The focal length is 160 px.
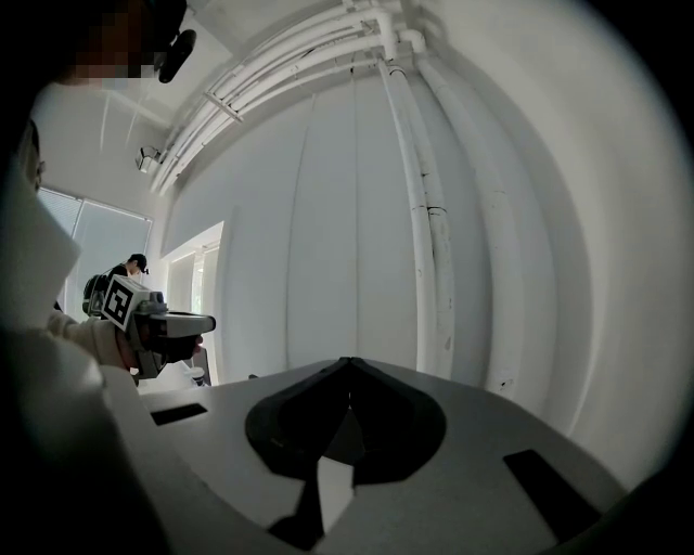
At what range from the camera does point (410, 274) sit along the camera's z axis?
0.490 m

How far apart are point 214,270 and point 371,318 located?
138.8cm

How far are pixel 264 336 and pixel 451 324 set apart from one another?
733mm

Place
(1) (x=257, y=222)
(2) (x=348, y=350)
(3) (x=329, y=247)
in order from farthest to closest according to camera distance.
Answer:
1. (1) (x=257, y=222)
2. (3) (x=329, y=247)
3. (2) (x=348, y=350)

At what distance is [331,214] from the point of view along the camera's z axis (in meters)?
0.615

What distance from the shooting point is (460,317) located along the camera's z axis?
0.401m

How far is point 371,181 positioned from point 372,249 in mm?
276

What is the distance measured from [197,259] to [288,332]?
5.066 feet

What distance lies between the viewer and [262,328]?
0.681 m

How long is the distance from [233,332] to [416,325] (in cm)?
89.4

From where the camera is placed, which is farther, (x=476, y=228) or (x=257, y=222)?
(x=257, y=222)

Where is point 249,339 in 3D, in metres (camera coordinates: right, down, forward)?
(-0.489, 0.301, 0.707)

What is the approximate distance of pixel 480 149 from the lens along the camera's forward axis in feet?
1.198

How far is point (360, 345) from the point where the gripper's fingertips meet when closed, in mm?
451

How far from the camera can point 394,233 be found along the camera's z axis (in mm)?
521

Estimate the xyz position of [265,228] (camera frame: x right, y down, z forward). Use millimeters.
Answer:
(-419, -251, 743)

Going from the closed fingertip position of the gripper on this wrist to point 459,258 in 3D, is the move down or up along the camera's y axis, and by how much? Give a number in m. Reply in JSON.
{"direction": "up", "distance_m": 0.111}

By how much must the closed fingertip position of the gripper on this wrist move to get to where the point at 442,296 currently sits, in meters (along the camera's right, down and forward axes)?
(0.245, -0.007, 0.277)

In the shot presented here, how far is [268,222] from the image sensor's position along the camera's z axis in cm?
73.9

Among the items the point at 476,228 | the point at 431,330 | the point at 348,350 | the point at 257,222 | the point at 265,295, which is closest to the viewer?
the point at 431,330

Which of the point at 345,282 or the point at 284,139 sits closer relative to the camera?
the point at 345,282

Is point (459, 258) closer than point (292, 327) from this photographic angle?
Yes

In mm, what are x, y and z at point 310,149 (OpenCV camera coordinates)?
(-201, -673, 710)

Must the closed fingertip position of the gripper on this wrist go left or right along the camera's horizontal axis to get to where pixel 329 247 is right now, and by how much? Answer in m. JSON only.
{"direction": "left", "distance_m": 0.069}

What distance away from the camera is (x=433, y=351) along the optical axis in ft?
1.168

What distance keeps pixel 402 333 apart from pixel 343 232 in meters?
0.402

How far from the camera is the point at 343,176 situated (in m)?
0.617
